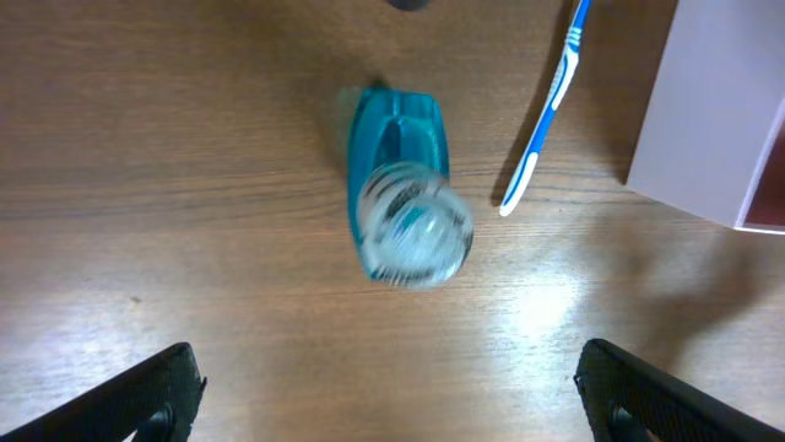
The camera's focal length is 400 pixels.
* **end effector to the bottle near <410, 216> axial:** 26 millimeters.
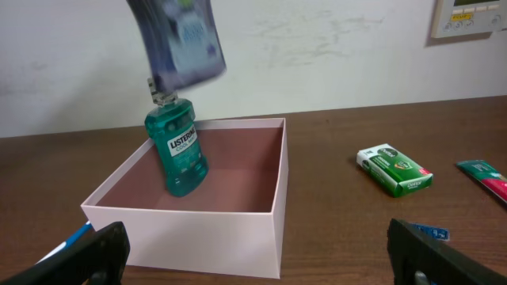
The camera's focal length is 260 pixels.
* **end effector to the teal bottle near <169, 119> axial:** 244 millimeters.
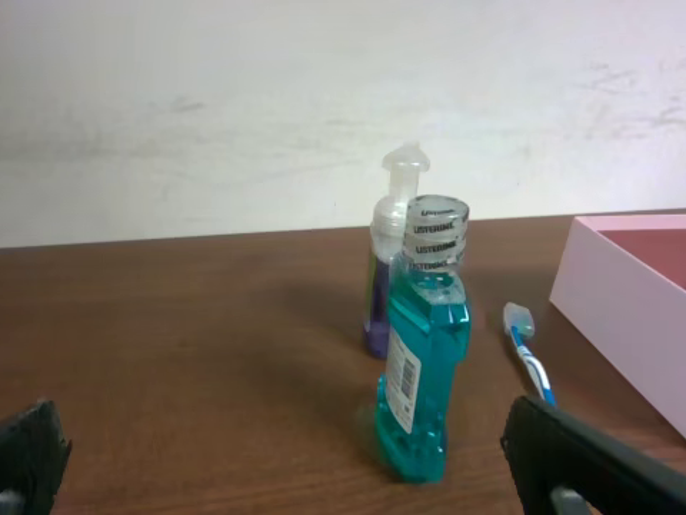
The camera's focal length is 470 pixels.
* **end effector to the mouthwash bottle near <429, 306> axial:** 138 millimeters.
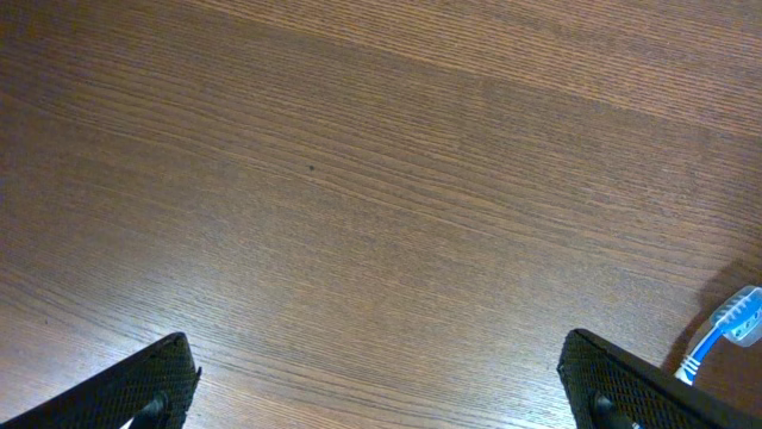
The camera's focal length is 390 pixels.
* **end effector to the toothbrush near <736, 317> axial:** 125 millimeters.
